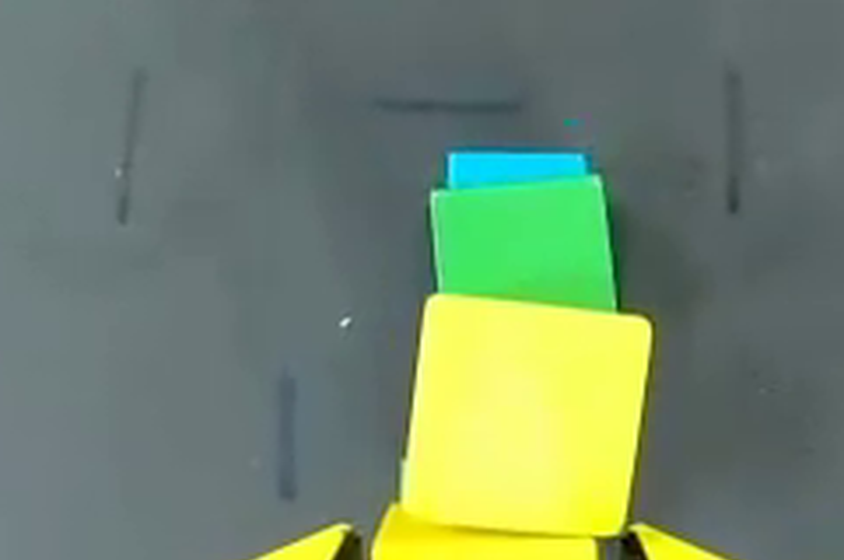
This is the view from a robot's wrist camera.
please estimate depth for the block at pixel (x=530, y=390)
1: 19.3 centimetres
2: 9.5 centimetres
-> 2: 9.5 centimetres
Jaw opening for the block at pixel (x=530, y=390)?
1: 4.8 centimetres
2: 2.9 centimetres
-> 2: 2.9 centimetres
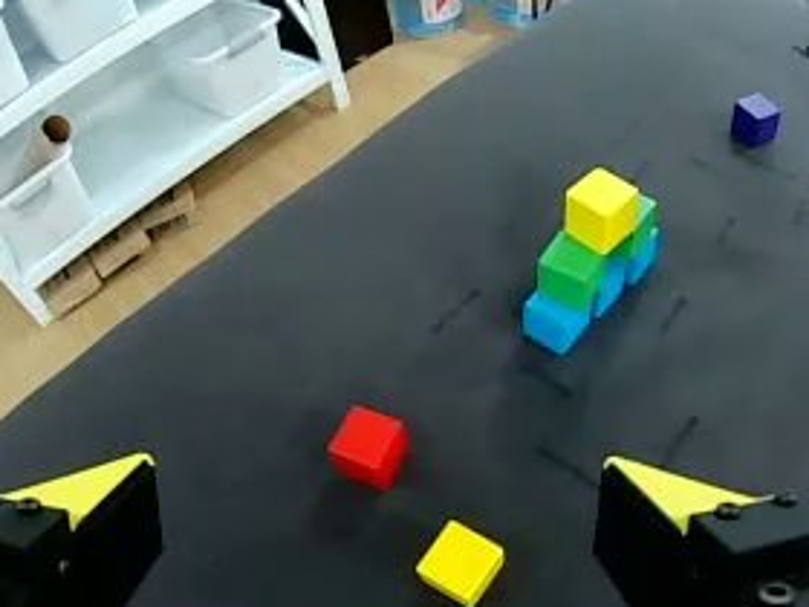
please estimate depth for the purple cube at pixel (x=755, y=117)
1: 41.6 centimetres
2: 11.3 centimetres
3: 80.0 centimetres
4: 21.6 centimetres
-> 1: 41.6 centimetres
Jaw opening for the small red cube at pixel (x=368, y=446)?
1: 3.7 centimetres
2: 1.8 centimetres
3: 7.5 centimetres
-> 1: 3.7 centimetres
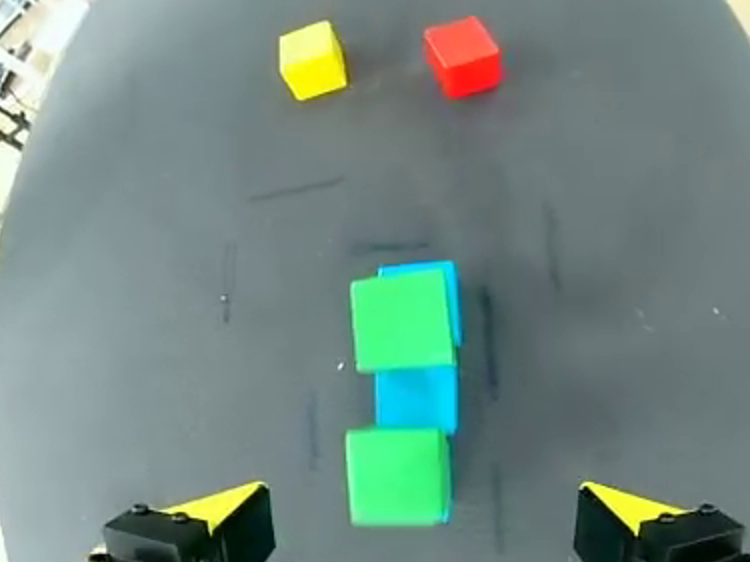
please estimate depth for the green cube at pixel (x=401, y=321)
1: 13.1 centimetres
2: 6.9 centimetres
-> 1: 13.1 centimetres
Jaw opening for the green cube at pixel (x=401, y=321)?
1: 4.4 centimetres
2: 3.0 centimetres
-> 2: 3.0 centimetres
